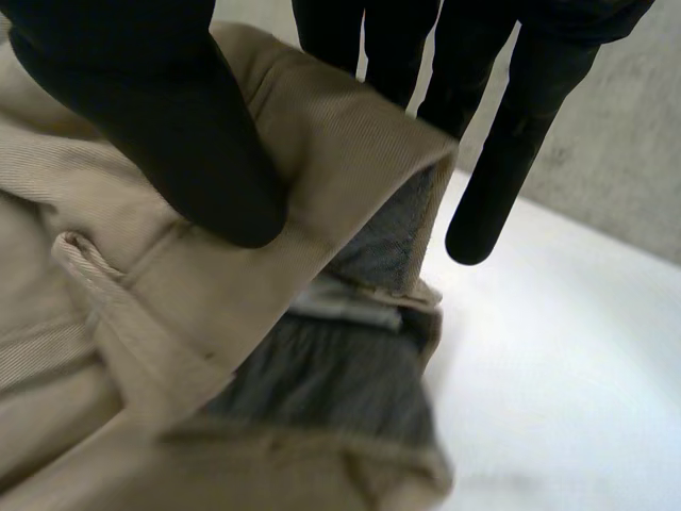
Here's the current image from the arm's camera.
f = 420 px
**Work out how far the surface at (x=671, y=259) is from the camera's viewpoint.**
about 547 mm

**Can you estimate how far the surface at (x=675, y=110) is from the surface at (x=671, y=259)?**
about 190 mm

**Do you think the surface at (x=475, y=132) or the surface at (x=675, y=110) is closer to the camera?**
the surface at (x=675, y=110)

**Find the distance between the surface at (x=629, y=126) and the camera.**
about 521 mm

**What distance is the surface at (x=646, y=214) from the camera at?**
about 545 mm

